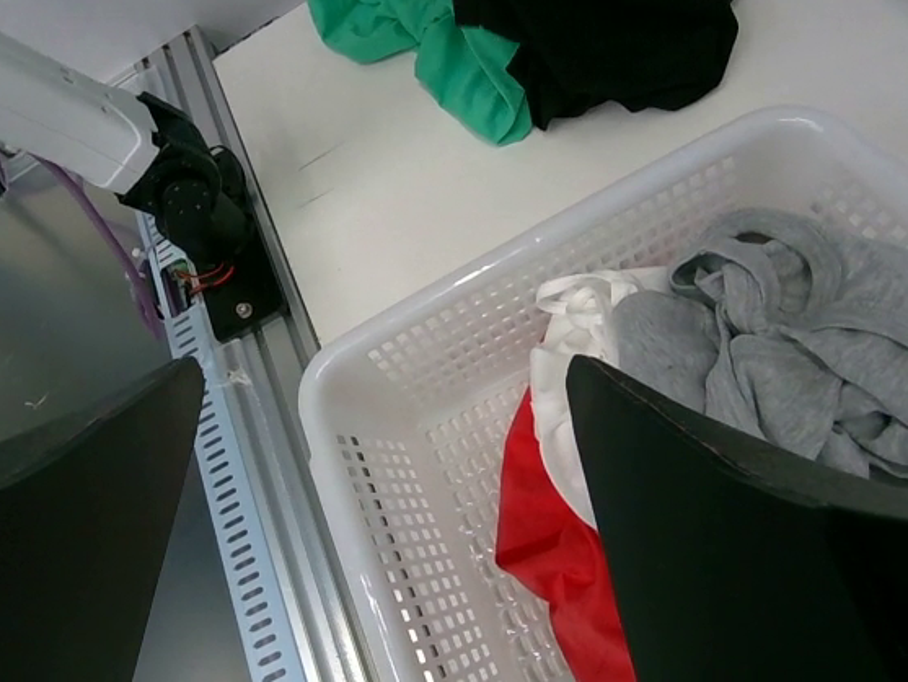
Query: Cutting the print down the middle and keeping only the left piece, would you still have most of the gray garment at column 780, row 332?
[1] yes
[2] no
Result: 2
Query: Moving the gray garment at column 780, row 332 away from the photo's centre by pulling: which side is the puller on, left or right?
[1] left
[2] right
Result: 2
